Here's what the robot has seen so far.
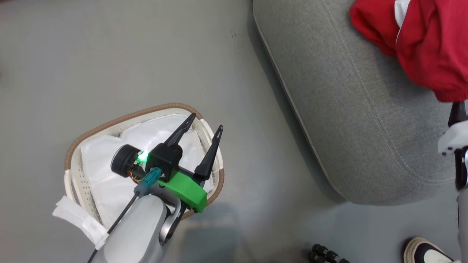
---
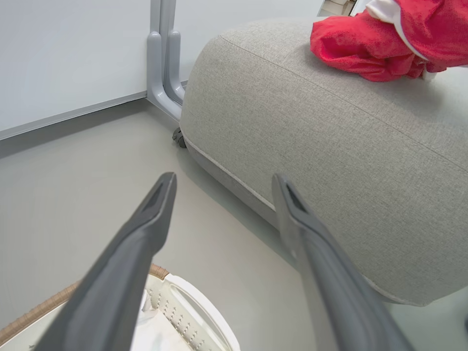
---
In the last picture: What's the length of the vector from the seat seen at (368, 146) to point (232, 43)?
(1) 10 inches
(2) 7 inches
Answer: (1)
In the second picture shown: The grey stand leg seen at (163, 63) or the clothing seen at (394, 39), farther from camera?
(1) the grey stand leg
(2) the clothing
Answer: (1)
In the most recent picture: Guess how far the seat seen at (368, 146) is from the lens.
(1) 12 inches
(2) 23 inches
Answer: (1)
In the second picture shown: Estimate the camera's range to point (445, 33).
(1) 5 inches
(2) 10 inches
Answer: (2)
